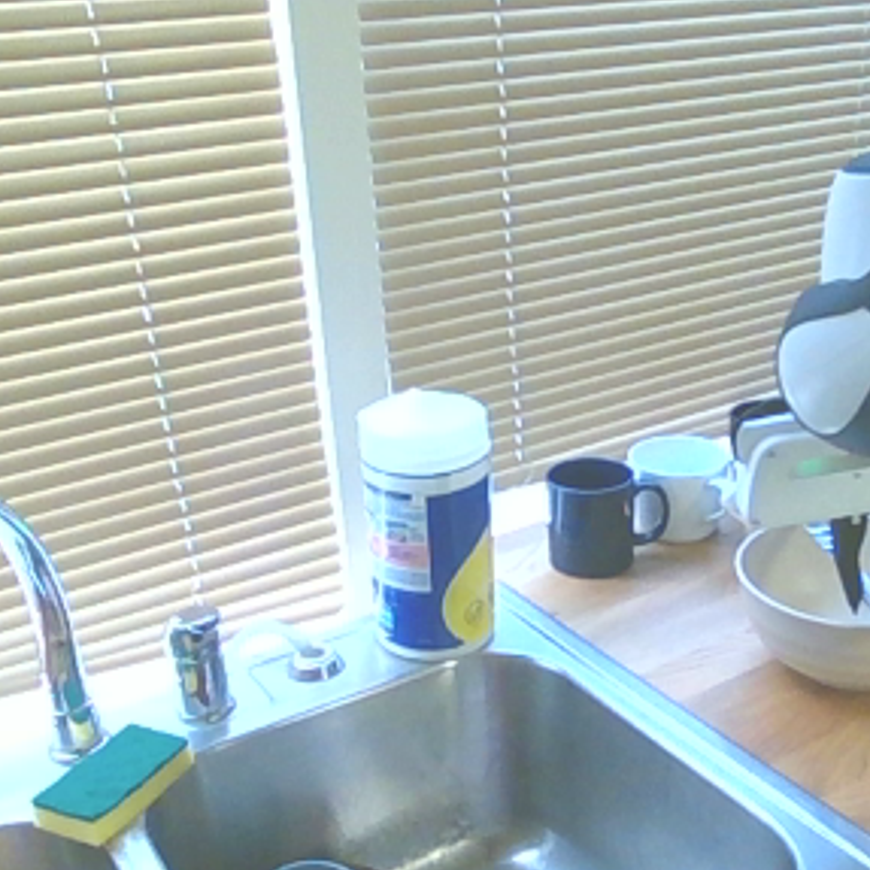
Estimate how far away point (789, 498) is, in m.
0.830
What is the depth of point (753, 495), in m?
0.827
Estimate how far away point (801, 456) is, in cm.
81.3
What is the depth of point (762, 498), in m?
0.829
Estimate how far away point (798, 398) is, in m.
0.664
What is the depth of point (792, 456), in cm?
81.2
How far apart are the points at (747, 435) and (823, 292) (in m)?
0.186
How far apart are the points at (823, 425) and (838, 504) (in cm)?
19.5
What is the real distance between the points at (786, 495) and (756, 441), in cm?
4.8
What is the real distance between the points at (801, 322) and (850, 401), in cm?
5.2
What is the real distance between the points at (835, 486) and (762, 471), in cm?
5.5
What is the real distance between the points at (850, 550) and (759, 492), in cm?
9.6
